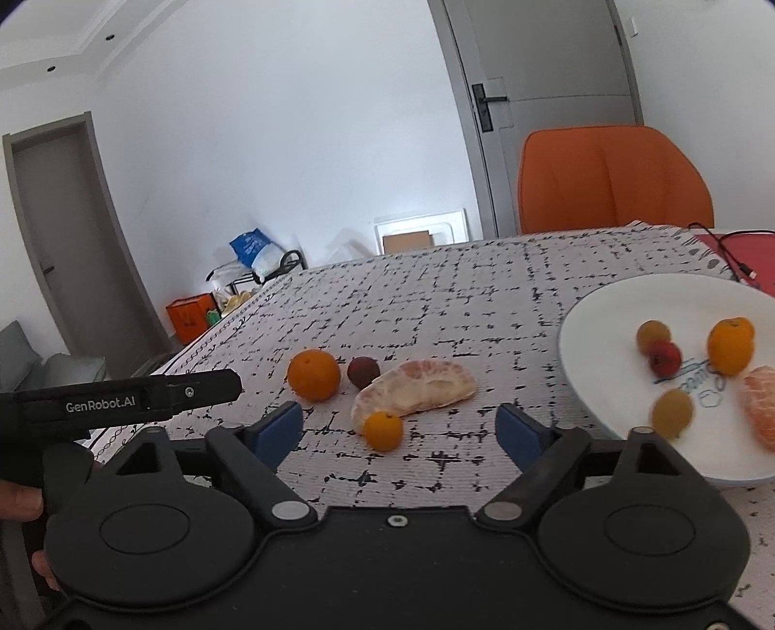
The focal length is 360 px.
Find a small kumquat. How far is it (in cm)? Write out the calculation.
Pixel: (383, 430)
Opposite edges: (360, 431), (403, 431)
Apparent span = 403 − 360 = 43 px
Physical span ≈ 2.6 cm
Depth = focal length × physical span / apparent span = 360 × 2.6 / 43 = 21.8 cm
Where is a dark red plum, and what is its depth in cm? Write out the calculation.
Pixel: (362, 372)
Opposite edges: (350, 380), (375, 359)
Apparent span = √((375 − 350)² + (380 − 359)²) = 33 px
Physical span ≈ 2.5 cm
Depth = focal length × physical span / apparent span = 360 × 2.5 / 33 = 27.3 cm
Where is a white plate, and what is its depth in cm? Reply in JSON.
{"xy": [606, 315], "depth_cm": 23.3}
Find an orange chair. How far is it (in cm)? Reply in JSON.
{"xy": [613, 180], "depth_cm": 65.6}
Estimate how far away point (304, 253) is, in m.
1.99
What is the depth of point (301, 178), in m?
1.78
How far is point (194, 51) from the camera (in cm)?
146.0
